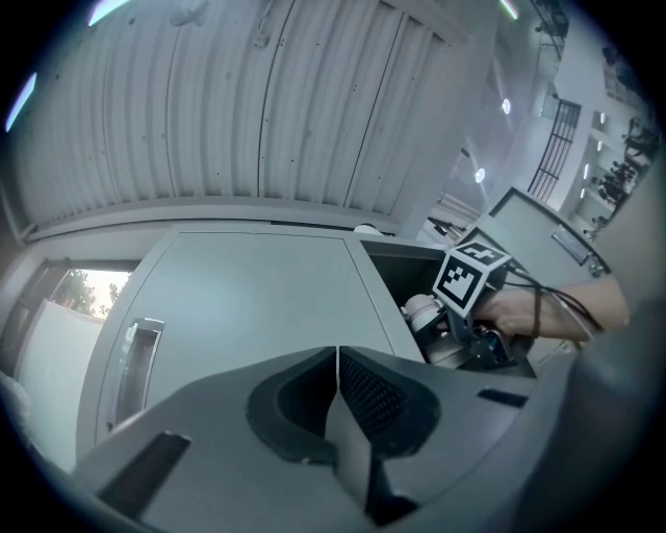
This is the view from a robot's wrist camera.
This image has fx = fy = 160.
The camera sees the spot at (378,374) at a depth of 0.067 meters.
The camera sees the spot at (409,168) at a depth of 1.180 meters.
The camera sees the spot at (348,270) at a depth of 0.203 meters.
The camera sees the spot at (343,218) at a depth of 1.229 meters.
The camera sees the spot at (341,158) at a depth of 1.070 meters.
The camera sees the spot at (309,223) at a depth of 1.197 meters.
